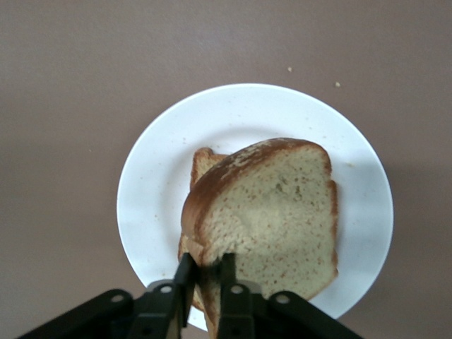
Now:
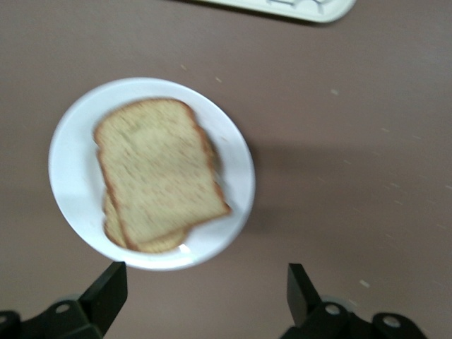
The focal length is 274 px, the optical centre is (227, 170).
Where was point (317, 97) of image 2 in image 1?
out of view
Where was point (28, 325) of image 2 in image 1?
on the gripper
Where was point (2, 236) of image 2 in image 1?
[55, 275]
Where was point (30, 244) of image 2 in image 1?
[84, 286]
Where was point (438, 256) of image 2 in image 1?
out of view
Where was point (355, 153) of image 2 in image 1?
out of view
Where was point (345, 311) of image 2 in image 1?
on the gripper
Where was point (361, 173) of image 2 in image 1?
out of view
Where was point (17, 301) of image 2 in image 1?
out of view
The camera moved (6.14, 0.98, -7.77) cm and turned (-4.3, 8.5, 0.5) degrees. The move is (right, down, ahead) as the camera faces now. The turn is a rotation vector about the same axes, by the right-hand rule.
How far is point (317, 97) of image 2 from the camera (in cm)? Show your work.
Match in image 1: out of view, so can't triangulate
Depth ≈ 31.3 cm
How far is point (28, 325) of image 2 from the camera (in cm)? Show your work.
Match in image 1: it moves with the camera, so can't triangulate
Depth ≈ 10.3 cm
